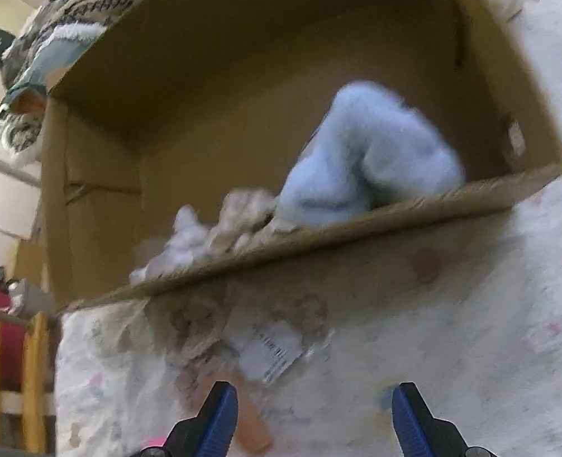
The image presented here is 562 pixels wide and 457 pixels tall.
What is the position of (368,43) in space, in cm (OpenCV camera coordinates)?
(5.6, -13.2, 21.1)

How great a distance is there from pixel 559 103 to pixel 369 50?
132mm

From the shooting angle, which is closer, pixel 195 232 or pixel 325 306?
pixel 325 306

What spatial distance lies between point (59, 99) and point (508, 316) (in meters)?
0.341

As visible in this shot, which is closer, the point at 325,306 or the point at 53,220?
the point at 325,306

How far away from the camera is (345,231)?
12.4 centimetres

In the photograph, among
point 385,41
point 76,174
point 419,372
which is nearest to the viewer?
point 419,372

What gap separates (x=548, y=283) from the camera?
4.71 inches

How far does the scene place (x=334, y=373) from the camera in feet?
0.538

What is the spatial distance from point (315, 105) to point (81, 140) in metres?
0.188

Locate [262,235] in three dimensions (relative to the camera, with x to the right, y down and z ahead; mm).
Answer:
(-12, 4, 216)

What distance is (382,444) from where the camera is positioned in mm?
132

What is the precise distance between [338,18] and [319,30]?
0.68 inches

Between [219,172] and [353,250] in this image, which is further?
[219,172]

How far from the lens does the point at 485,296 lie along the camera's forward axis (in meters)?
0.136

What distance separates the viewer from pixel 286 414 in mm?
168

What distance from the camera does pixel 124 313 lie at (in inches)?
10.49

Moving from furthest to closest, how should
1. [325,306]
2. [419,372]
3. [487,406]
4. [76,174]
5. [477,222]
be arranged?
[76,174], [325,306], [477,222], [419,372], [487,406]

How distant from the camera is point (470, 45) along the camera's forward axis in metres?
0.136

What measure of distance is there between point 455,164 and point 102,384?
31.6cm

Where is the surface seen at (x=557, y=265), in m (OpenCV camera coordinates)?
(0.127, 0.010, 0.121)

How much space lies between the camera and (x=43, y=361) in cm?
115.0

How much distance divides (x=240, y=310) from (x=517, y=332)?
152mm
